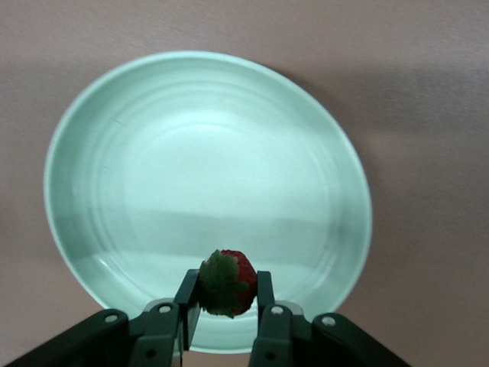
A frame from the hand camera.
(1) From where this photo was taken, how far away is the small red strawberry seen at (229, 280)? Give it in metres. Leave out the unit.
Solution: 0.141
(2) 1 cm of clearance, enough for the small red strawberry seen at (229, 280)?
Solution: no
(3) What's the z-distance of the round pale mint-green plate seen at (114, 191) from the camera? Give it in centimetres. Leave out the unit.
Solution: 19.9
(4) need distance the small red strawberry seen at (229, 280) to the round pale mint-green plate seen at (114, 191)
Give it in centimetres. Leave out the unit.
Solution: 10.8
